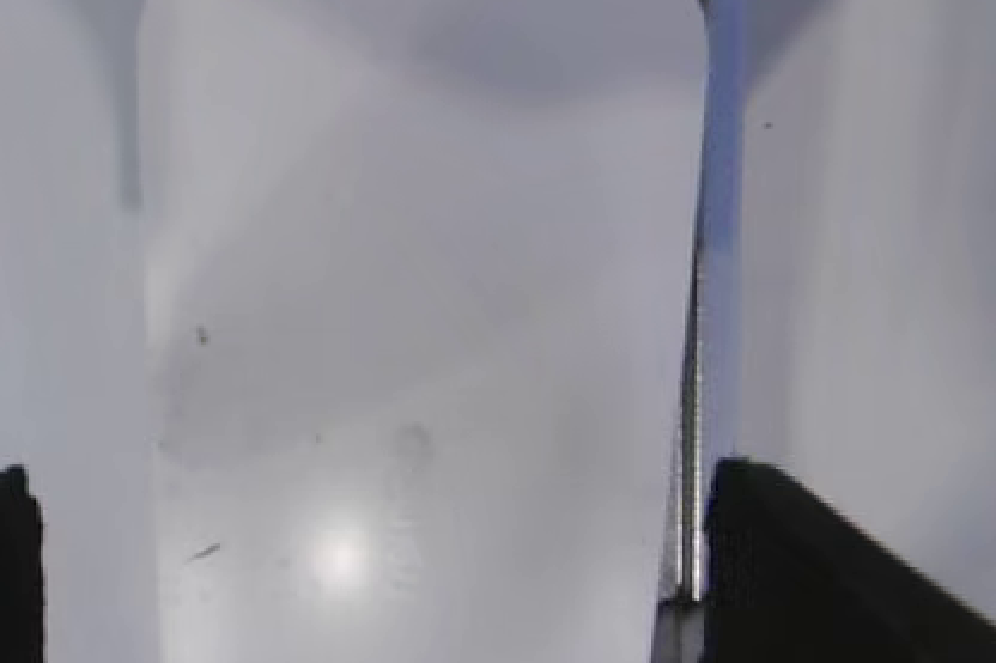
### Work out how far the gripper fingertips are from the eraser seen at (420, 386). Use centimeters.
2.8 centimeters

